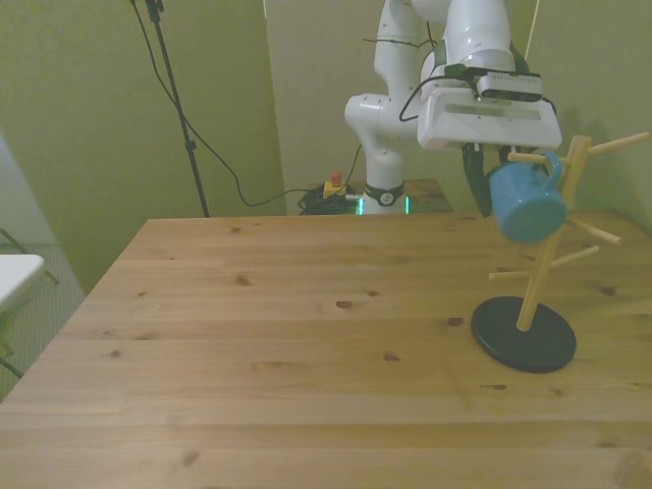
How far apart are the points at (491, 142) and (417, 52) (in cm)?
21.1
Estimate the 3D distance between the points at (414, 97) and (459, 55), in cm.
10.7
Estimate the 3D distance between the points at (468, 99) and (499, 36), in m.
0.10
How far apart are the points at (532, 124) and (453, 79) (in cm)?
12.7
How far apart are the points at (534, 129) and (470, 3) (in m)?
0.20
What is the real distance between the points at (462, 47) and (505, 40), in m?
0.06
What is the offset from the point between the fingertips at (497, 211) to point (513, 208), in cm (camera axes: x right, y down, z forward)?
1.8, -0.3, -0.8
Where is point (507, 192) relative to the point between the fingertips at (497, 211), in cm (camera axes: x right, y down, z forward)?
1.5, -2.6, 0.4
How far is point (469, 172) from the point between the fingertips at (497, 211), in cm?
6.5
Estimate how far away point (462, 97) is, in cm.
54.6
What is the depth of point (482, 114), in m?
0.55
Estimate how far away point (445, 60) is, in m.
0.60
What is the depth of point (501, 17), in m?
0.56
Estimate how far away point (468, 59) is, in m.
0.56
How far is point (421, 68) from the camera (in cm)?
62.7
